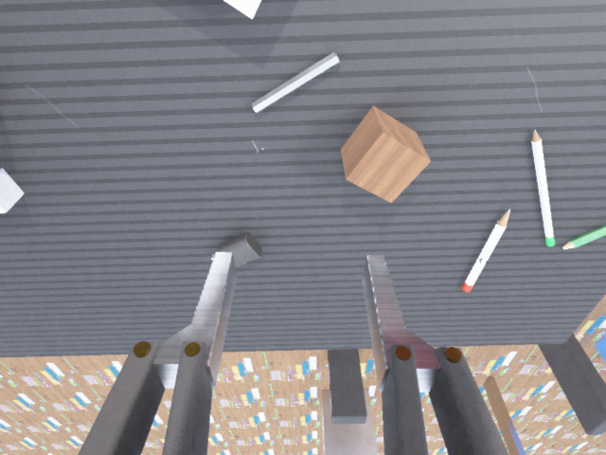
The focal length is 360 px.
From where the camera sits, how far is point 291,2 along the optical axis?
9.36 inches

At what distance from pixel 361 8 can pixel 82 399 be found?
9.206 feet

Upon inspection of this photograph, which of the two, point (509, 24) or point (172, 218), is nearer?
point (509, 24)

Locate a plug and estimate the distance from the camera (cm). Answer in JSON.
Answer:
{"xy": [241, 248], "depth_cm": 36.2}

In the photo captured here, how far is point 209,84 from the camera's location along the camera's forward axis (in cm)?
27.3

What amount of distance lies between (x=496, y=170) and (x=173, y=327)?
423mm

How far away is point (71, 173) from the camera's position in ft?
1.061

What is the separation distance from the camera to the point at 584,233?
37.8cm

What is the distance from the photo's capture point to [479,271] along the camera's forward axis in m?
0.402

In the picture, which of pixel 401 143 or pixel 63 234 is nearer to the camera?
pixel 401 143

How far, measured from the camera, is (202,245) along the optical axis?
0.385 m

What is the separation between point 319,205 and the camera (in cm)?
35.0

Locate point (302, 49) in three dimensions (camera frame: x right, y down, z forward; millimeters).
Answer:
(0, -126, 257)

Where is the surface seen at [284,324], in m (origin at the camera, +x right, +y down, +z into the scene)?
(-0.025, 0.129, 0.483)

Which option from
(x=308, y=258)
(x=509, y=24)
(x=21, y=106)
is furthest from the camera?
(x=308, y=258)

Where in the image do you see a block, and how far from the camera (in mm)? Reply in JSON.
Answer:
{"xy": [383, 155], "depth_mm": 263}

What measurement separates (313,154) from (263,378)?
6.829ft

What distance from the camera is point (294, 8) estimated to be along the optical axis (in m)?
0.240

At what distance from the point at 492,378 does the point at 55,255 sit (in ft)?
7.834

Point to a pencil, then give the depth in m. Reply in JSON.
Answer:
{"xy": [543, 188], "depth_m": 0.331}
